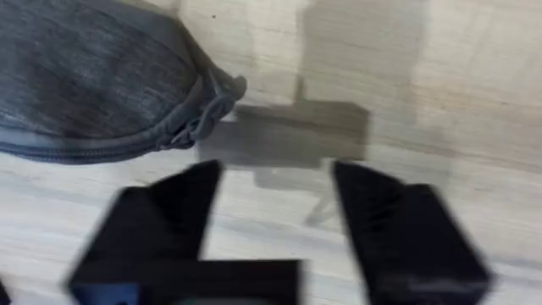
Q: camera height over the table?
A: 18.6 centimeters
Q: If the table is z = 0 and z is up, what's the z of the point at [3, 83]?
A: 7.7 centimeters
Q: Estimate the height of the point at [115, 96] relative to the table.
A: 6.3 centimeters
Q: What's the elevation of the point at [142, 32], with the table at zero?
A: 3.0 centimeters
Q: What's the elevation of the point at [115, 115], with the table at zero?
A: 6.8 centimeters
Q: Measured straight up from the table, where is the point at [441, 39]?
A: 0.0 centimeters
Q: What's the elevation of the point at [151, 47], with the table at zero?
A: 3.4 centimeters
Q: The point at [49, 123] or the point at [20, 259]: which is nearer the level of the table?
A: the point at [20, 259]
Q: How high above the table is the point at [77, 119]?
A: 7.7 centimeters
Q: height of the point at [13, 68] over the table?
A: 7.1 centimeters
